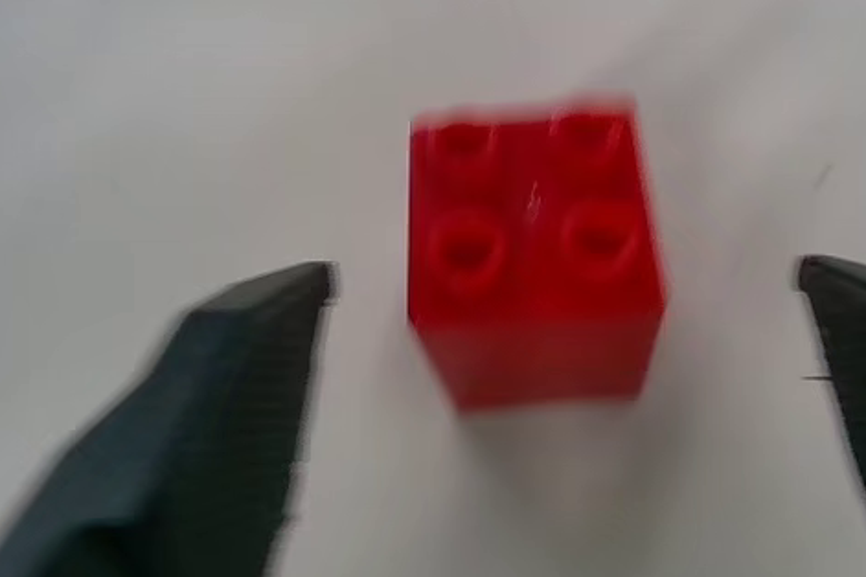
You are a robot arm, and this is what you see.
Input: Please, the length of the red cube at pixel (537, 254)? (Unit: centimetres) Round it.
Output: Roughly 5 cm
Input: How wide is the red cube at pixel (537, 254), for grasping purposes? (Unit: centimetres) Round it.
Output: Roughly 3 cm
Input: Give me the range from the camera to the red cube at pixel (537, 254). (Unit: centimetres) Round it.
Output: Roughly 10 cm
